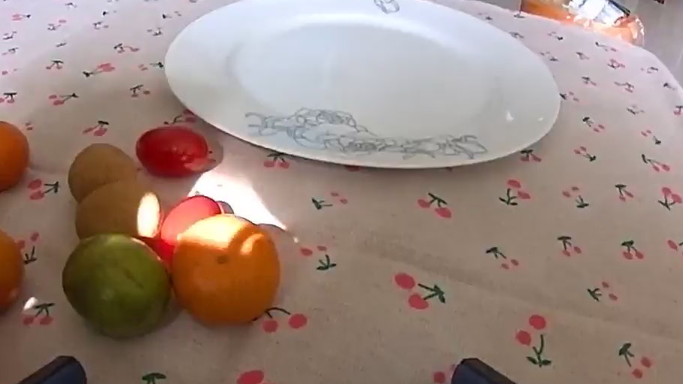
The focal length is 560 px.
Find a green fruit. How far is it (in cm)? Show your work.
Location: (115, 282)
Endpoints: (77, 246), (159, 323)
Span in the image = √((159 − 77)² + (323 − 246)²) = 112 px
Physical span ≈ 3.3 cm
Distance = focal length × physical span / span in the image = 560 × 3.3 / 112 = 16.5 cm
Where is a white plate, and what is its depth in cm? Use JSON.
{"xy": [349, 78], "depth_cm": 28.2}
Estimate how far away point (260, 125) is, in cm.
23.1
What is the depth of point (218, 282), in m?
0.16
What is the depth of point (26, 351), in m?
0.16
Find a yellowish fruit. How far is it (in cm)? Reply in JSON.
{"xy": [98, 166], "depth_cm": 19.9}
